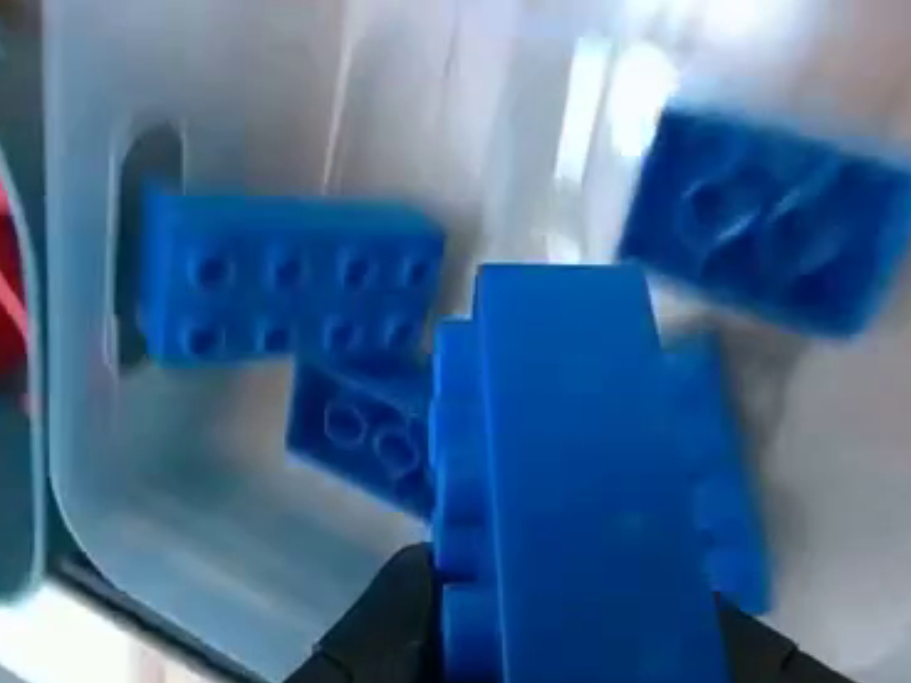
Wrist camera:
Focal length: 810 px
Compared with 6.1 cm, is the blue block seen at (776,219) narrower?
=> yes
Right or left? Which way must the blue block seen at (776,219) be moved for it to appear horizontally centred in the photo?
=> left
